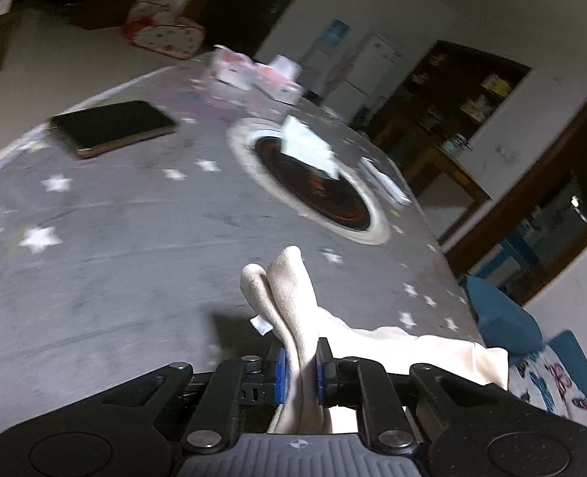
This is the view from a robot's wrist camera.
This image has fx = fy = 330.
[request] What is the distance between the camera and the grey star-printed worktop at (113, 237) in cm?
[reply] The grey star-printed worktop at (113, 237) sits about 22.2 centimeters away.
[request] What's the distance from my viewpoint to the spot at (479, 76) in cm?
[reply] Approximately 304.0 centimeters.
[request] How far away from the viewer does the spot at (73, 39) sit in cm?
[reply] Around 207.4 centimeters.
[request] I'm trying to tell which is farther from the camera, the spot at (351, 224) or the spot at (573, 302).
[reply] The spot at (573, 302).
[request] which is nearer, the spot at (215, 128) or the spot at (395, 11)
[reply] It looks like the spot at (215, 128) is nearer.
[request] Report the depth value at the spot at (89, 103). Report lengths in cm.
[reply] I'd say 33.1 centimeters.
